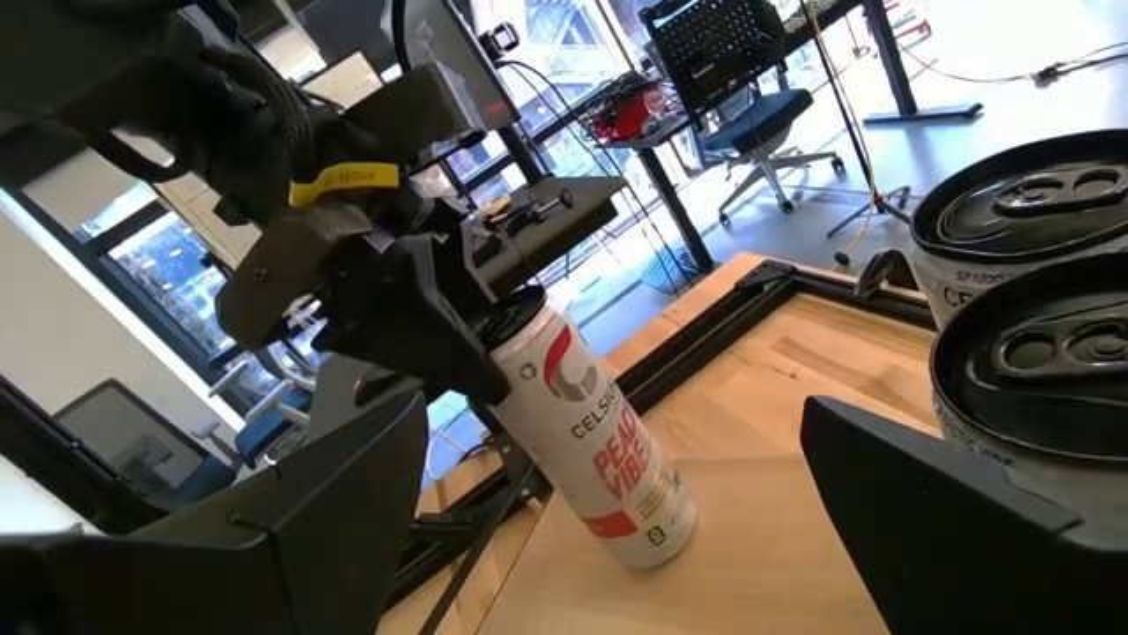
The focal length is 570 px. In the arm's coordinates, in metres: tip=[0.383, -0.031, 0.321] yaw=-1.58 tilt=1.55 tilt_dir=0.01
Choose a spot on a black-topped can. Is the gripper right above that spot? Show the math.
Black-topped can: at (1028, 210)
Going straight down, the gripper lands: below the picture
Offset right in the picture ≈ 0.101 m
Offset up in the picture ≈ 0.043 m
Picture right, in the arm's axes = (cos(yaw), sin(yaw)) = (cos(-1.58), sin(-1.58)) = (-0.009, -1.000)
Picture up, in the arm's axes = (-sin(yaw), cos(yaw)) = (1.000, -0.009)
Move = offset right × picture right + offset up × picture up = 0.101 × (-0.009, -1.000) + 0.043 × (1.000, -0.009) = (0.042, -0.101) m
Target = tip + move = (0.383, -0.031) + (0.042, -0.101) = (0.425, -0.132) m
Distance to move = √(0.042² + (-0.101)²) = 0.109 m
Lined up (within 0.02 m)? 0.109 ≥ 0.02, so no
